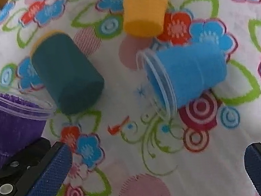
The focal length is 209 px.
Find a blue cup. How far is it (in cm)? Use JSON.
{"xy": [187, 75], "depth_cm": 19.6}
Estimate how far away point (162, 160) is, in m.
0.22
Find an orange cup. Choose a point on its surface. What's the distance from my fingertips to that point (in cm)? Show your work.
Where the fingertips would meet: pixel (159, 142), depth ≈ 12.9 cm
Orange cup: pixel (144, 6), depth ≈ 24.9 cm
Ahead = object depth - fingertip depth = 24.9 - 12.9 = 12.0 cm
Right of the fingertips ≈ -1.7 cm
Down from the fingertips ≈ -13.5 cm
Straight-line distance = sqrt(ahead^2 + right^2 + down^2) = sqrt(12.0^2 + (-1.7)^2 + (-13.5)^2) = 18.1 cm
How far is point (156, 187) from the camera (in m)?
0.21
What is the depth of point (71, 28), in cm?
32.0
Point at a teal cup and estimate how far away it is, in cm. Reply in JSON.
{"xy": [68, 73], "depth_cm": 22.1}
